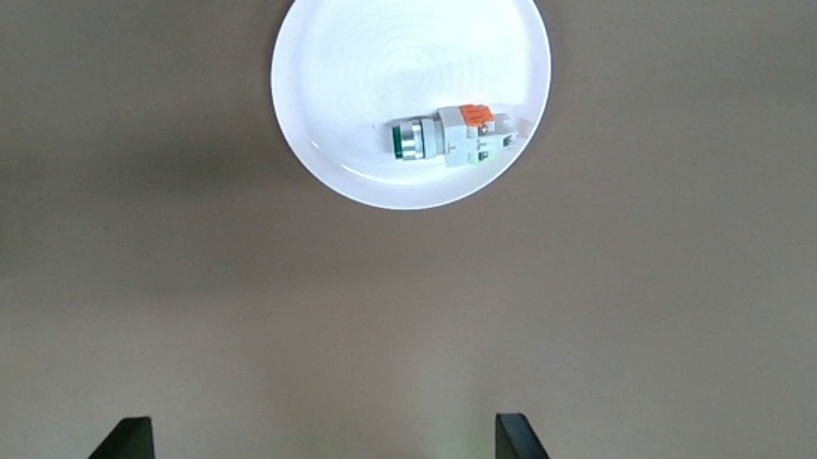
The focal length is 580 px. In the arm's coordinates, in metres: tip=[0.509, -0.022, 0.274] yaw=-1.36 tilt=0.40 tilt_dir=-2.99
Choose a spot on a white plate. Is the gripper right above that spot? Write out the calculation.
White plate: at (414, 26)
Spot straight below the gripper: (352, 107)
Gap right in the image ≈ 0.041 m
Gap up in the image ≈ 0.055 m
Image right, in the arm's axes = (cos(yaw), sin(yaw)) = (cos(-1.36), sin(-1.36)) = (0.209, -0.978)
Image up, in the arm's axes = (-sin(yaw), cos(yaw)) = (0.978, 0.209)
Move = gap right × image right + gap up × image up = 0.041 × (0.209, -0.978) + 0.055 × (0.978, 0.209) = (0.062, -0.029) m
Goal = tip + move = (0.509, -0.022) + (0.062, -0.029) = (0.571, -0.051) m
Length of the move = √(0.062² + (-0.029)²) = 0.068 m
Lined up (within 0.02 m)? 0.068 ≥ 0.02, so no
